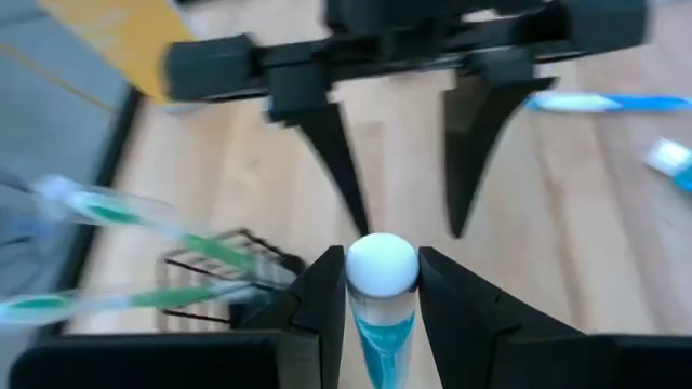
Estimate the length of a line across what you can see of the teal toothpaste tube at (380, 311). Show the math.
True span ≈ 1.9 cm
Edge pixels: (353, 311), (414, 311)
Apparent span = 414 − 353 = 61 px
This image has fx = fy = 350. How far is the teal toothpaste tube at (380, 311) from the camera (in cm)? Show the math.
Distance = focal length × true span ÷ apparent span = 350 × 1.9 ÷ 61 = 10.9 cm
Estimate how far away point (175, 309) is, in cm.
35.1
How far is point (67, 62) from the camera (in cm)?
226.2
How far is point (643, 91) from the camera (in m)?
0.305
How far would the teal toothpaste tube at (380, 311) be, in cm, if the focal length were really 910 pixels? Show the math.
Distance = focal length × true span ÷ apparent span = 910 × 1.9 ÷ 61 = 28.3 cm
